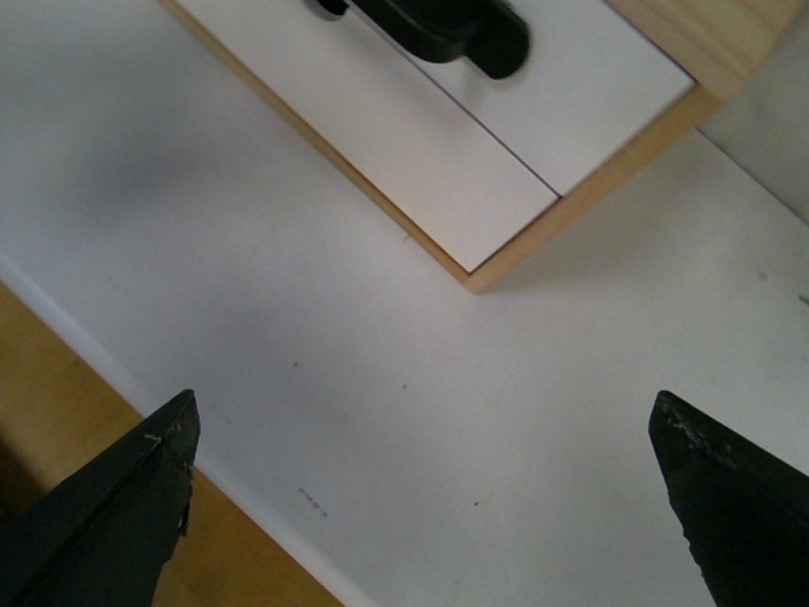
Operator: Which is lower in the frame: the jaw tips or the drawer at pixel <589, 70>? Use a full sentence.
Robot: In the frame, the jaw tips appear lower than the drawer at pixel <589, 70>.
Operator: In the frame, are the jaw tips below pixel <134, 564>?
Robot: No.
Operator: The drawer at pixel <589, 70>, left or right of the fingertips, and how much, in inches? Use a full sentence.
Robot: Relative to the jaws, the side-to-side position of the drawer at pixel <589, 70> is 3.0 inches right.
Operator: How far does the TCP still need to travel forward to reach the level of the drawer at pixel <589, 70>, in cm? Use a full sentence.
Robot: Looking down the gripper's axis, the fingertips are behind the drawer at pixel <589, 70> by 14.4 centimetres.
